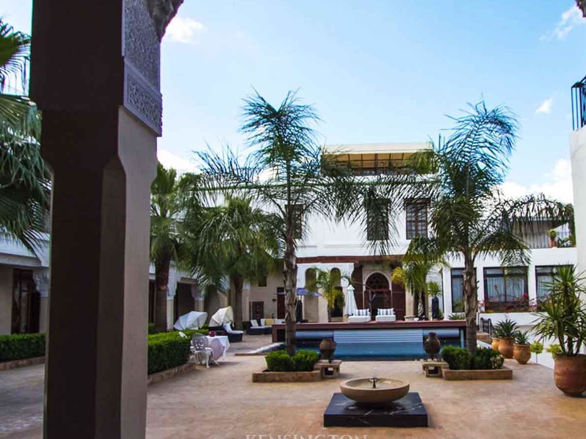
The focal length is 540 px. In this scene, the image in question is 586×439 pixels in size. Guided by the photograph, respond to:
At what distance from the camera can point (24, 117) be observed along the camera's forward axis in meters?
6.62

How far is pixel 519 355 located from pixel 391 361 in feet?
10.4

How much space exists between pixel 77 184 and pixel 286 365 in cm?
742

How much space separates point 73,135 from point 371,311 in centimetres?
1820

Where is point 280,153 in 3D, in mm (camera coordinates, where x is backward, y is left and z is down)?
(-9582, 195, -1151)

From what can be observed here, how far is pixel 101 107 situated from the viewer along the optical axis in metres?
3.41

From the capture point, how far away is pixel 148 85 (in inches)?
148

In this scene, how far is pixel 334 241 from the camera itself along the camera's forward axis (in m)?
25.5

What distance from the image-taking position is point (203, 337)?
42.6 feet

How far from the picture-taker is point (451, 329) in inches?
678

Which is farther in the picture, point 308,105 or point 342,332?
point 342,332

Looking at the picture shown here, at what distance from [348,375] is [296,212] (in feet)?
11.3

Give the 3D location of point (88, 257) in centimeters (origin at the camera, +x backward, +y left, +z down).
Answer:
(-332, 117, 22)

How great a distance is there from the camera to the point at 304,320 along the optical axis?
24781 millimetres

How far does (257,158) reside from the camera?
9.79 meters

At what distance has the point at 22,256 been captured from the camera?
51.5 ft

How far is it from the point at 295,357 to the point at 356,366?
2.60 meters

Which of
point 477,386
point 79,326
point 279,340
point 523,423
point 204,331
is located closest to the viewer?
point 79,326

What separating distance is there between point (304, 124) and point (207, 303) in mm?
21266

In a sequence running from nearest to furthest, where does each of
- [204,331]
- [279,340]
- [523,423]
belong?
[523,423]
[204,331]
[279,340]

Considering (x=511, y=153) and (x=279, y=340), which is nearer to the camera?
(x=511, y=153)

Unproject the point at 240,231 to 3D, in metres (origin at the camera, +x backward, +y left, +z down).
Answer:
(-9.88, 0.90, 0.22)

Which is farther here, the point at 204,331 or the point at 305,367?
the point at 204,331
